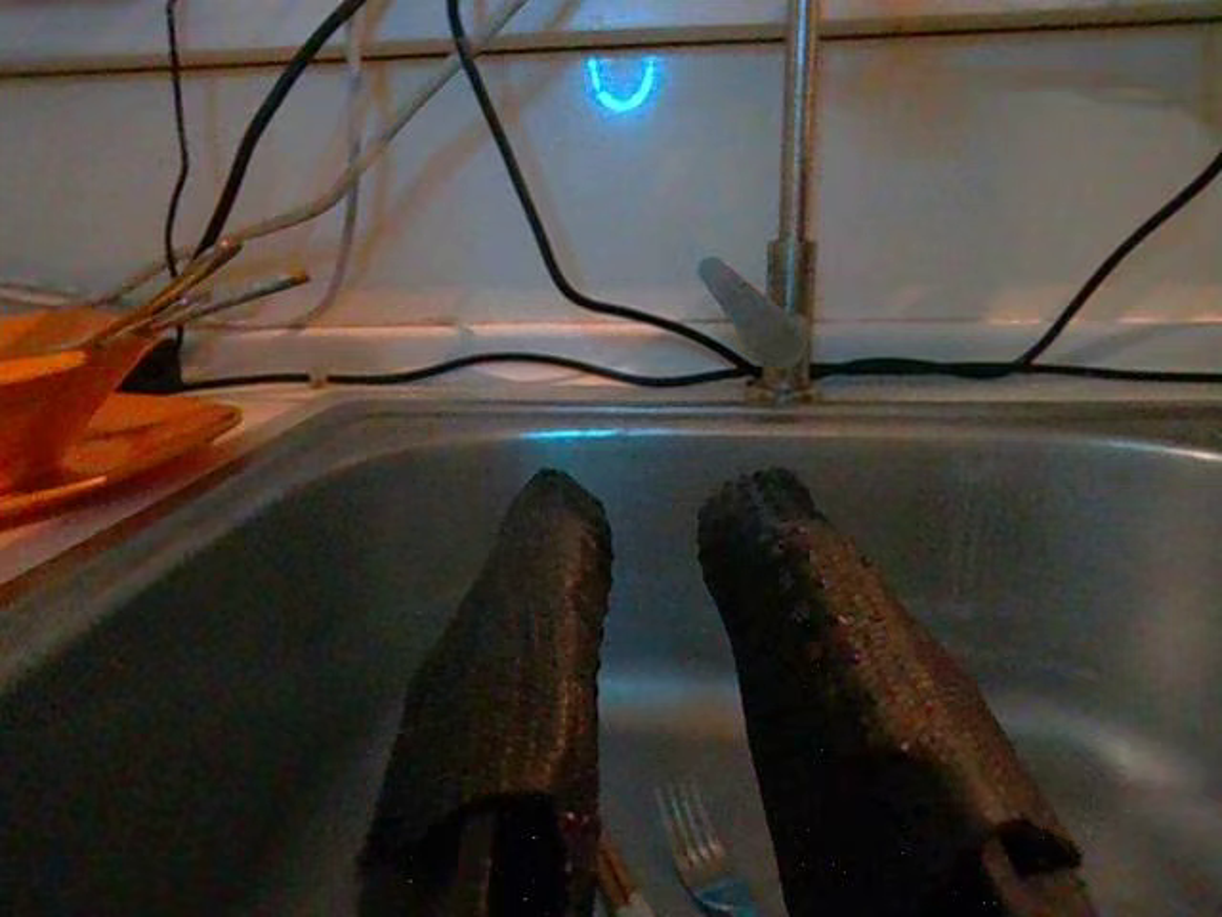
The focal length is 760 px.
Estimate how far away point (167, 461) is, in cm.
35.1
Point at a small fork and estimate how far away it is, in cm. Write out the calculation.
Position in the image: (697, 853)
Opposite edges: (676, 870), (722, 846)
Apparent size = √((722 - 676)² + (870 - 846)²) = 52 px
Physical size ≈ 2.5 cm
Distance from the camera = focal length · physical size / apparent size = 760 · 2.5 / 52 = 36.5 cm
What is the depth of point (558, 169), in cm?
45.9
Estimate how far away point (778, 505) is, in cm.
8.6
